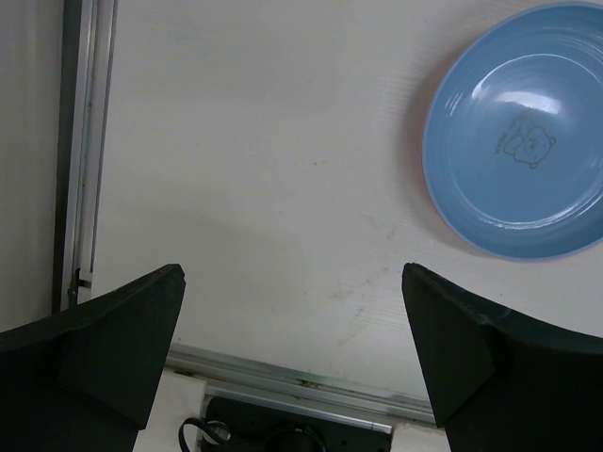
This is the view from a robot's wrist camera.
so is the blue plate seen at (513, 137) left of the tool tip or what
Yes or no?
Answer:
No.
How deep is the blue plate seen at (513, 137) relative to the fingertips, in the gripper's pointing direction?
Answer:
Roughly 17.4 centimeters.
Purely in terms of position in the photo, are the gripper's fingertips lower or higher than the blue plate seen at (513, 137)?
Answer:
Lower.
